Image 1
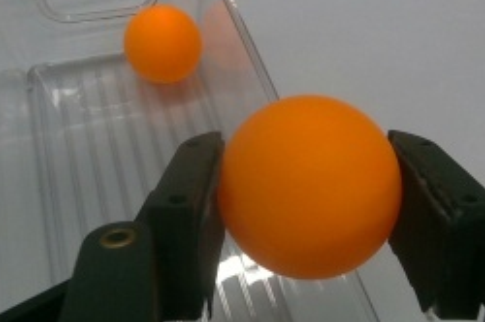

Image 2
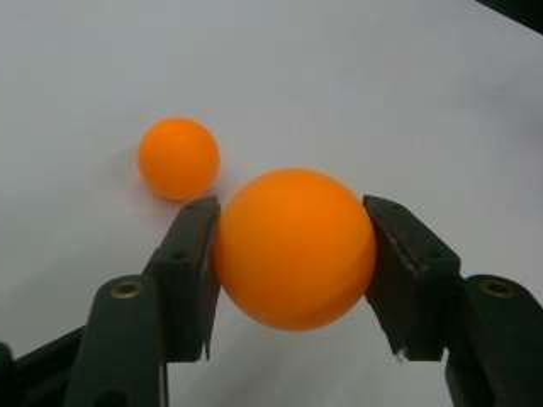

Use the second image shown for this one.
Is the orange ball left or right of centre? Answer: Left
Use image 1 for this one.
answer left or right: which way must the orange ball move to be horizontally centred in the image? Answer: Right
